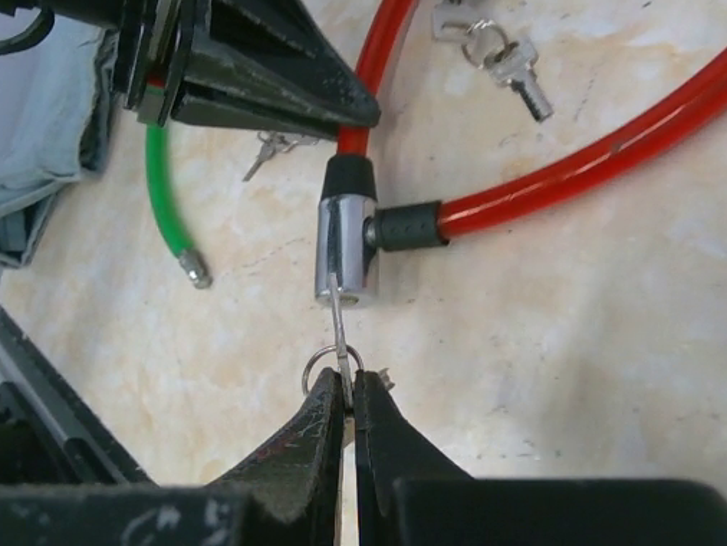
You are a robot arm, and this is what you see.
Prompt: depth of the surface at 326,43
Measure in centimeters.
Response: 23.6 cm

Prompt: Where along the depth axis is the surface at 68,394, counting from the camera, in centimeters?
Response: 43.5 cm

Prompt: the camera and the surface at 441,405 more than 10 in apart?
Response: no

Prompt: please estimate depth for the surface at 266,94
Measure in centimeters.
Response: 21.7 cm

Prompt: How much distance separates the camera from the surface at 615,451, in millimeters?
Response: 163 mm

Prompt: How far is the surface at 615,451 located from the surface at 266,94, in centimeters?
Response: 17.3 cm

